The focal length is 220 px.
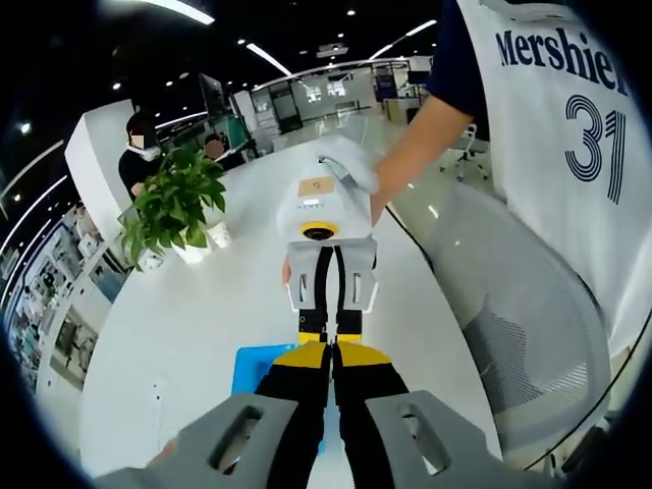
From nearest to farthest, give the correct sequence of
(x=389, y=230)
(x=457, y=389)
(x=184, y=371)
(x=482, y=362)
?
(x=457, y=389)
(x=482, y=362)
(x=184, y=371)
(x=389, y=230)

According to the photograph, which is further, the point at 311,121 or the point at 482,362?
the point at 311,121

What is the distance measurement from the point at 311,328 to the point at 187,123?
5.947 metres

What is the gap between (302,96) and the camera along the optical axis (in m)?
4.526

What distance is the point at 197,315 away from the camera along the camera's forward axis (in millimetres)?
426

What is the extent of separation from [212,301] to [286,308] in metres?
0.210

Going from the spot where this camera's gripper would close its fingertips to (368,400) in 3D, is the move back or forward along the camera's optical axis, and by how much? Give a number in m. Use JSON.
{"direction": "back", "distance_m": 0.061}

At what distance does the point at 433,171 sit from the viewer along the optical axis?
91.61 inches

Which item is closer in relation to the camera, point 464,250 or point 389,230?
point 464,250

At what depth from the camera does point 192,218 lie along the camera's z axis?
0.490 metres

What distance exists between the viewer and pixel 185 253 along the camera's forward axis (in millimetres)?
577

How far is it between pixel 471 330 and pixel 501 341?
59 millimetres

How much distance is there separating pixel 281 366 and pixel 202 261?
0.647 meters

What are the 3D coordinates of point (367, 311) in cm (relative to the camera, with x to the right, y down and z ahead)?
(3.3, 5.6, 17.8)

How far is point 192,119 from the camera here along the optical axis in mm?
3857

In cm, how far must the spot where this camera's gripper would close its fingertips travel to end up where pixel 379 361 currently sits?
3.7

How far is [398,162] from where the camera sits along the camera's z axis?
23.7cm

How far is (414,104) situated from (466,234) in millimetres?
5199

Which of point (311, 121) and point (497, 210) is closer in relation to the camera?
point (497, 210)

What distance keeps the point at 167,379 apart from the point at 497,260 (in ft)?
2.153

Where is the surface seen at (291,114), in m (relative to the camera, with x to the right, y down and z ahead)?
(-0.969, -3.461, 4.821)

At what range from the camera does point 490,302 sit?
0.859 ft

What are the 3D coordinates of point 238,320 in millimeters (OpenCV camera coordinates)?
(-184, 150, 394)

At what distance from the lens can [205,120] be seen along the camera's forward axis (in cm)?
412.8

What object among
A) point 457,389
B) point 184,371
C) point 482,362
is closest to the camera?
point 457,389

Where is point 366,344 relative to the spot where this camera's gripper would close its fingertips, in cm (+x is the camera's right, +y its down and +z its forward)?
(5.4, 9.2, 18.7)

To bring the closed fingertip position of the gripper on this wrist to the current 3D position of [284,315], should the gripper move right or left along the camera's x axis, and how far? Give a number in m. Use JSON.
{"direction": "left", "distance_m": 0.086}
